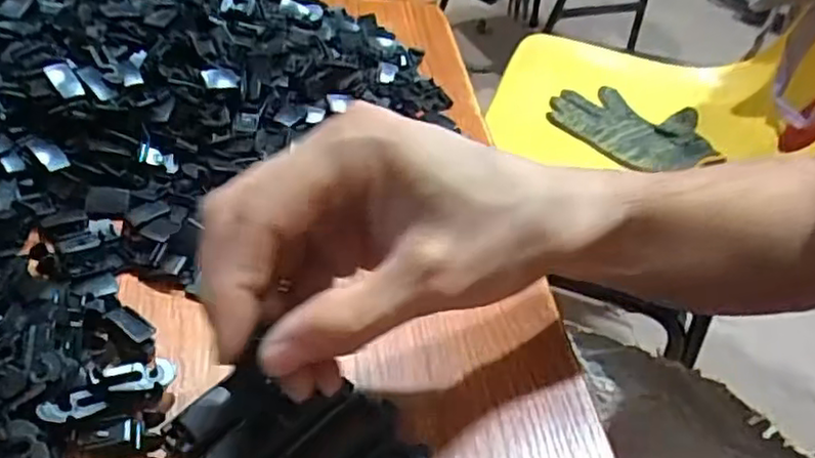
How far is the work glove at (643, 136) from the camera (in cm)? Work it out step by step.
Endpoints: (546, 113), (724, 158)
Physical size ≈ 22.2 cm
Size in the image = √((724 − 546)² + (158 − 113)²) = 184 px
Focal length ≈ 680 px
Distance = focal length × physical size ÷ size in the image = 680 × 22.2 ÷ 184 = 82.0 cm
